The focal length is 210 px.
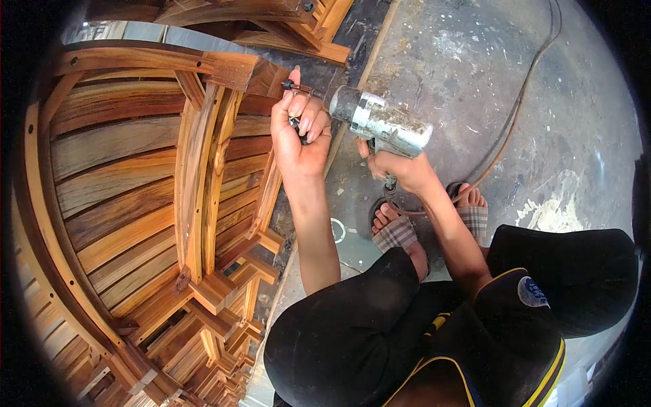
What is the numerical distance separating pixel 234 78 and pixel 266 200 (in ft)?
1.48

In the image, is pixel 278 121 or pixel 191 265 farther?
pixel 191 265

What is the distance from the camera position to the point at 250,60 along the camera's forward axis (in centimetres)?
17.5

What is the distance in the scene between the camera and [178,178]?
0.897ft

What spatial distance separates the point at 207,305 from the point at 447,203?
0.52m

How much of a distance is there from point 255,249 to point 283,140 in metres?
0.62

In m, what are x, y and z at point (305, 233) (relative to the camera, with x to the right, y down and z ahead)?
(-0.037, 0.040, 0.306)

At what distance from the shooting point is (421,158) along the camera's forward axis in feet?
0.81

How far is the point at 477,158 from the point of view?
42.4 centimetres

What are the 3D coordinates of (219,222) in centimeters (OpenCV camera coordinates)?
(-27.6, 4.2, 47.0)

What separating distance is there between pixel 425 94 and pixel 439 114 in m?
0.06

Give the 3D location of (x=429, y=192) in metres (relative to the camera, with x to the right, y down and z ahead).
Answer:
(0.140, -0.019, 0.270)

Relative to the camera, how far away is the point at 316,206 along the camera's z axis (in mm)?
284

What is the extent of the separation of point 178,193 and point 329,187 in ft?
1.29

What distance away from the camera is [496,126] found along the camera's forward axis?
377mm

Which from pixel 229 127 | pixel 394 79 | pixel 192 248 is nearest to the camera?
pixel 229 127

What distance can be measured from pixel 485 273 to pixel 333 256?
28.6cm

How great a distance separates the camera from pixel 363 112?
20.8 cm

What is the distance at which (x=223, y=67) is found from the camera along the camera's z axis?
7.32 inches

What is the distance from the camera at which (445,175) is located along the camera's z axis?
18.45 inches

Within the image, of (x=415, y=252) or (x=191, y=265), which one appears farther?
(x=415, y=252)

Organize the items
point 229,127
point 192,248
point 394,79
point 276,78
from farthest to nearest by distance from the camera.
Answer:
1. point 394,79
2. point 192,248
3. point 229,127
4. point 276,78

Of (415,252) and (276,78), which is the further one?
(415,252)
